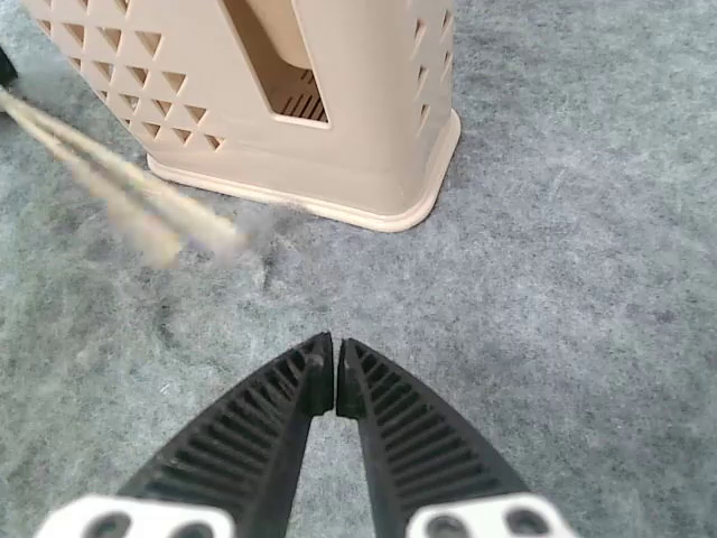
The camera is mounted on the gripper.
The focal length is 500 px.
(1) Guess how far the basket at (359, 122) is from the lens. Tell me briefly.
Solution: 16.0 centimeters.
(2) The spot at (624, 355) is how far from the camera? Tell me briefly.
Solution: 17.1 centimeters or so.
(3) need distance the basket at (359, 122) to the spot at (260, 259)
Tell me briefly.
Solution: About 7.8 centimeters apart.
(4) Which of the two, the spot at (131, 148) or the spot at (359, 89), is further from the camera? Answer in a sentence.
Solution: The farther one is the spot at (131, 148).
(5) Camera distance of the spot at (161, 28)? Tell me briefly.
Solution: 15.9 centimeters, roughly.
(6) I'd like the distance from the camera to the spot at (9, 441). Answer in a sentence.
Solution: The depth is 18.9 centimeters.
